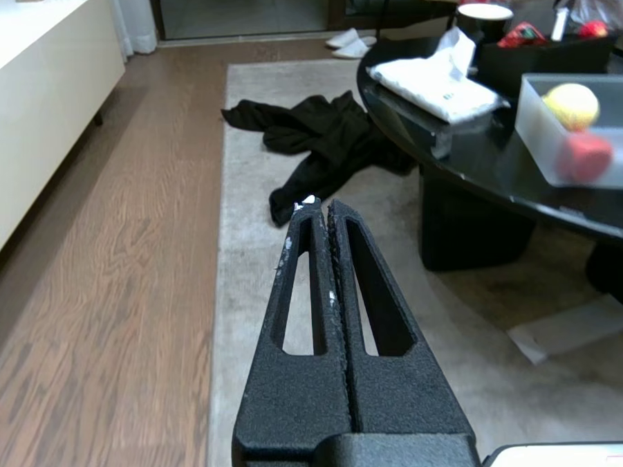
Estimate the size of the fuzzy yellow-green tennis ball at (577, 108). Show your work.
Actual size ~ 6.0 cm
Edges: (559, 86), (590, 124)
Size in pixels = sqrt((590 - 559)**2 + (124 - 86)**2) = 49 px
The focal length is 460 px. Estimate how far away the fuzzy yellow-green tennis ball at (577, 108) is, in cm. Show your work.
Distance from the camera = focal length * actual size / size in pixels = 460 * 6.0 / 49 = 56.3 cm
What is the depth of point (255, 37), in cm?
226.6
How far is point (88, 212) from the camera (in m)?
1.242
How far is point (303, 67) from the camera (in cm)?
198.2
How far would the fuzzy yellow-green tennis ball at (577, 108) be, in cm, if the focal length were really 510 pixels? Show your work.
Distance from the camera = focal length * actual size / size in pixels = 510 * 6.0 / 49 = 62.4 cm
